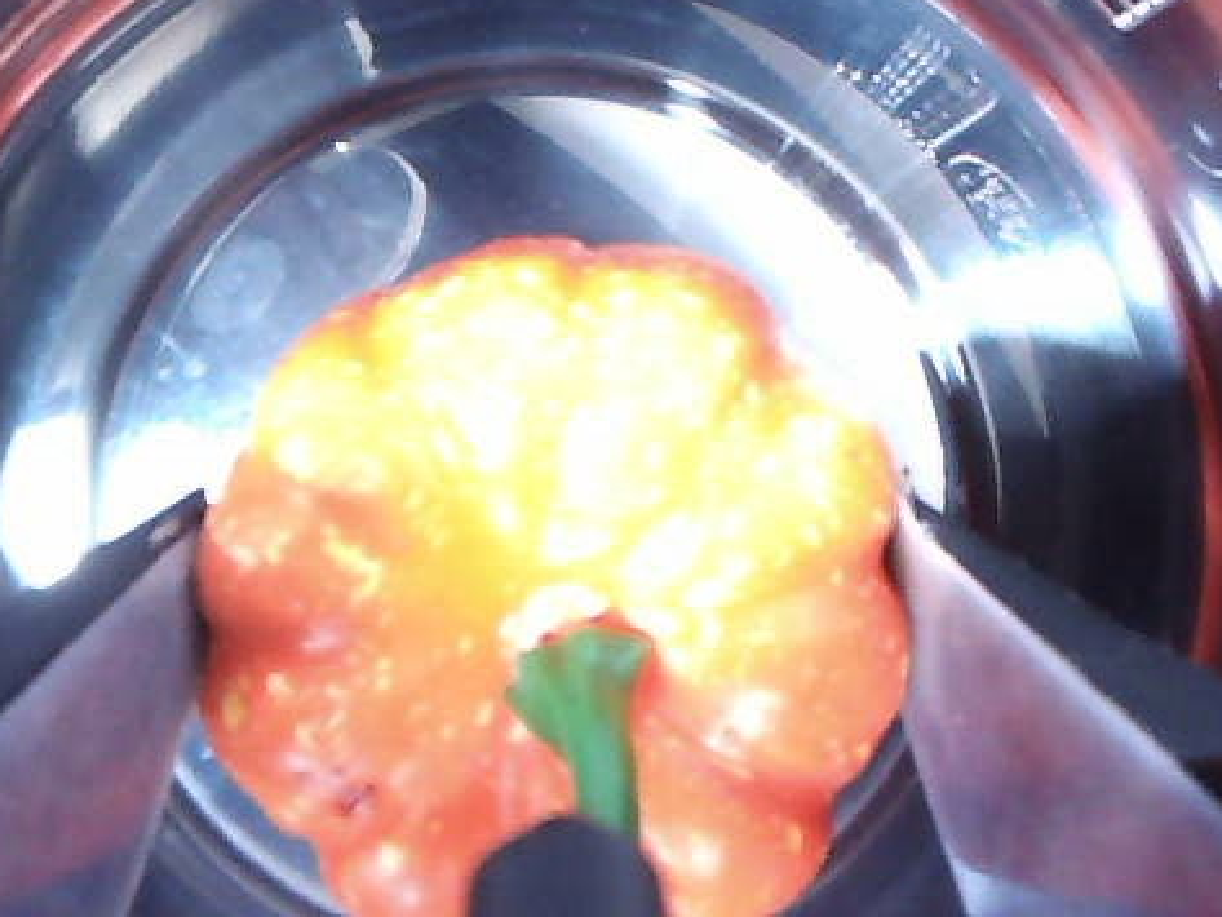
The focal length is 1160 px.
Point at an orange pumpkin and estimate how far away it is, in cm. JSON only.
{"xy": [554, 533], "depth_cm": 11.3}
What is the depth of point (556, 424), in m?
0.113
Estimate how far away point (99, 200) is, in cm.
16.9
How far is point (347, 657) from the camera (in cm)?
11.1
